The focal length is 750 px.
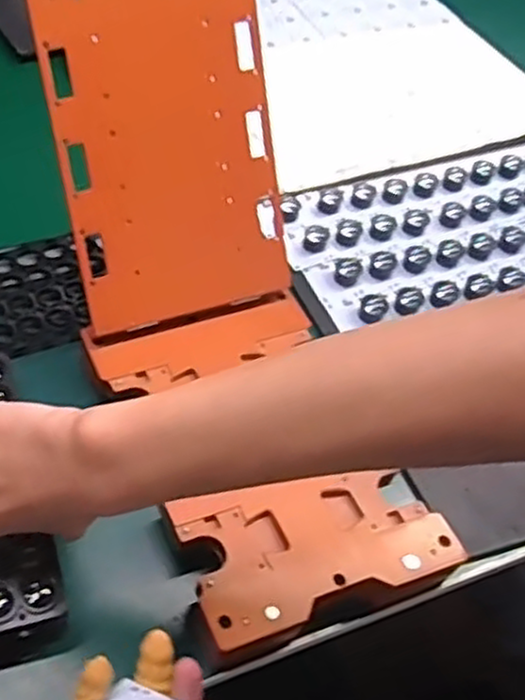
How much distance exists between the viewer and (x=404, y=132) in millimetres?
837

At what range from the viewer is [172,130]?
52.6cm

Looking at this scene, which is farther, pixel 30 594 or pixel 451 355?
pixel 30 594

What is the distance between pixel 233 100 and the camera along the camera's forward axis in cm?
53.9

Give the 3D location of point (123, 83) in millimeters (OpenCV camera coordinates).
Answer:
(-96, -178, 498)

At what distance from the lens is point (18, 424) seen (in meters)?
0.36

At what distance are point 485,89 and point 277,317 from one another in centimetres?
47.8

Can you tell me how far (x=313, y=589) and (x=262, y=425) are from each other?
17.2cm

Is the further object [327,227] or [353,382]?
[327,227]

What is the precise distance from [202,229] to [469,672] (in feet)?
2.21

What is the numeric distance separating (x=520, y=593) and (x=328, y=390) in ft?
2.65

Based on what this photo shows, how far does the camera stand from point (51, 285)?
58.4cm

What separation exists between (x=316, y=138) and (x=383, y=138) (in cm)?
7.5

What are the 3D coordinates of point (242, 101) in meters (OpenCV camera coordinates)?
(-0.018, -0.176, 0.542)

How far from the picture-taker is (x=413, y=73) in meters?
0.90

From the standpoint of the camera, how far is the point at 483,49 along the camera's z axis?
0.94m

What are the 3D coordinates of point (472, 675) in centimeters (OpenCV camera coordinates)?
(24.1, 38.8, 93.0)

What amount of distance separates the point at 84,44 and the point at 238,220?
162mm

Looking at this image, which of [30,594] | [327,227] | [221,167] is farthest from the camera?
[327,227]

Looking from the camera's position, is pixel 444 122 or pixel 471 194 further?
pixel 444 122

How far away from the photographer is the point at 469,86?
35.62 inches

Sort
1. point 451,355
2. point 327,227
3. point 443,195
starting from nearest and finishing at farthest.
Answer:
1. point 451,355
2. point 327,227
3. point 443,195

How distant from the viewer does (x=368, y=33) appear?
91.5 cm
